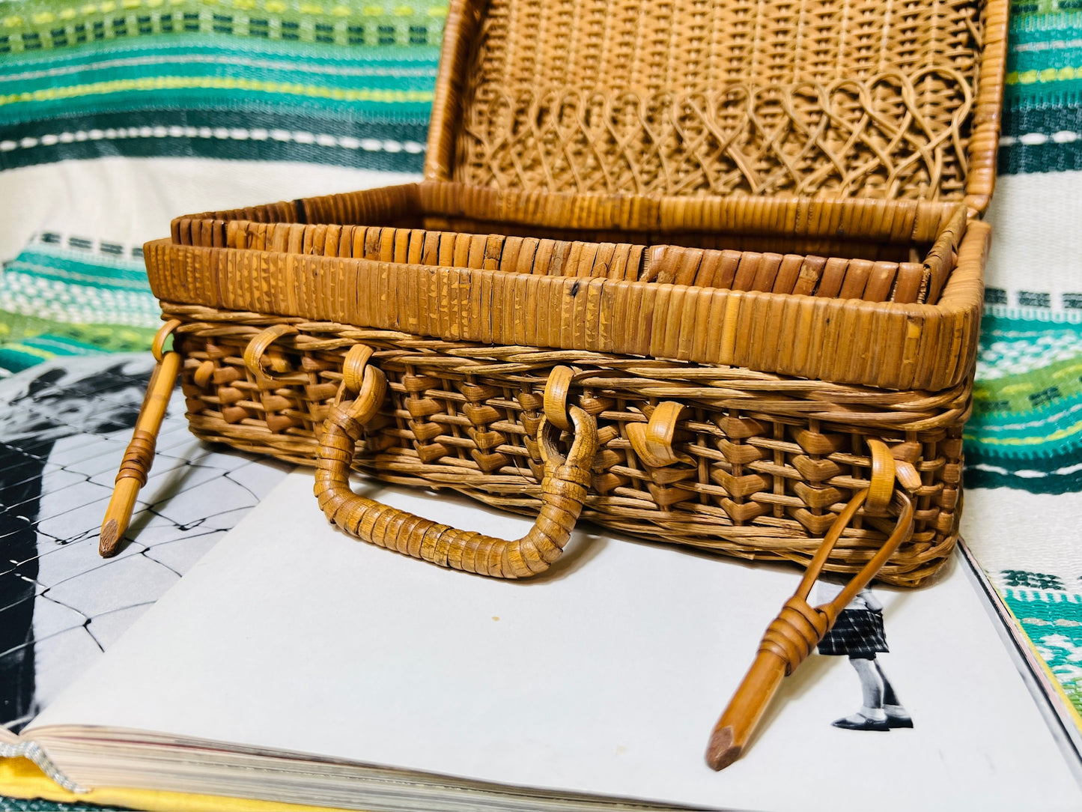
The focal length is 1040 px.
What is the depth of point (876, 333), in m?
0.264
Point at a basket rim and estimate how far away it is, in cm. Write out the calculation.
Pixel: (683, 339)
Opposite edges: (150, 274), (975, 339)
Span in the image = √((975 − 150)² + (339 − 274)²) = 828 px
Physical span ≈ 23.0 cm
Depth = focal length × physical span ÷ span in the image = 1040 × 23.0 ÷ 828 = 28.9 cm
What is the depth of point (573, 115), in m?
0.474
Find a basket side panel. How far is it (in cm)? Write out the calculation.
Pixel: (496, 415)
Opposite edges: (183, 371), (957, 491)
Span in the image = √((957 − 183)² + (491 − 371)²) = 783 px
Physical span ≈ 23.0 cm
Depth = focal length × physical span ÷ span in the image = 1040 × 23.0 ÷ 783 = 30.5 cm
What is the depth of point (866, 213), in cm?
39.1
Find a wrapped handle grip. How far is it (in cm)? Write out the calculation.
Pixel: (447, 537)
Opposite edges: (317, 470), (576, 517)
Span in the image = √((576 − 317)² + (517 − 470)²) = 263 px
Physical span ≈ 7.8 cm
Depth = focal length × physical span ÷ span in the image = 1040 × 7.8 ÷ 263 = 30.8 cm
